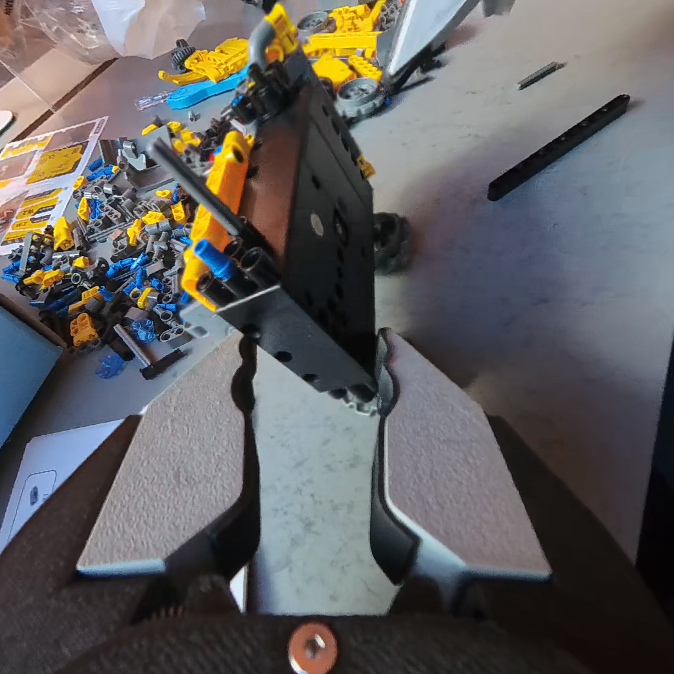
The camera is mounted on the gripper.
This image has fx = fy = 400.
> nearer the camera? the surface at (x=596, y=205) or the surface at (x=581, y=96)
the surface at (x=596, y=205)
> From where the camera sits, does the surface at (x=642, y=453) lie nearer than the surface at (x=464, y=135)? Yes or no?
yes
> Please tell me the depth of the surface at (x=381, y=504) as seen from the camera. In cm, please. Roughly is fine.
7 cm
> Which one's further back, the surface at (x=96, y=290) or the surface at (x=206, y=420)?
the surface at (x=96, y=290)
